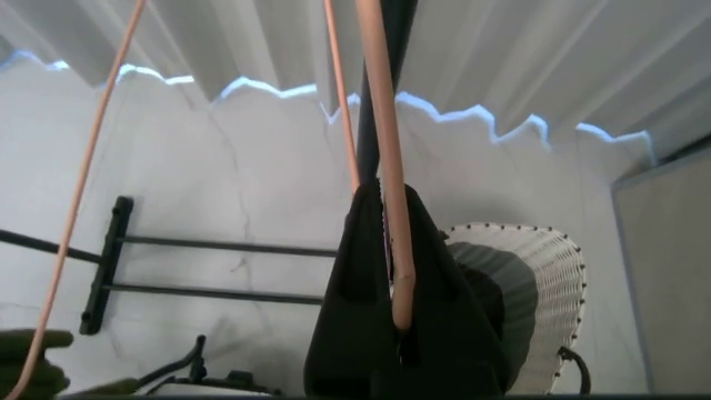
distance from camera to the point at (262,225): 44.4 in
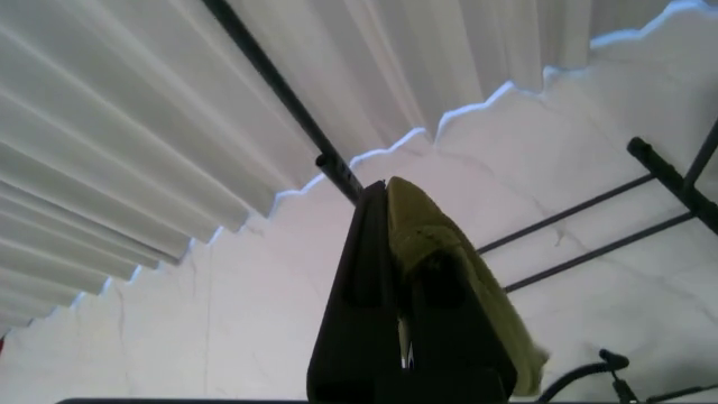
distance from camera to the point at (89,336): 69.2 in
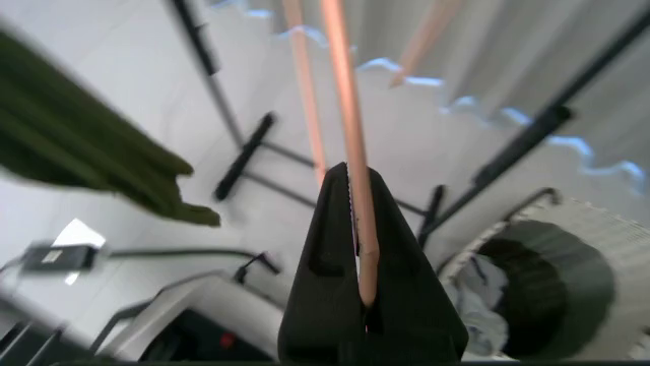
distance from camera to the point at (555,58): 39.7 in
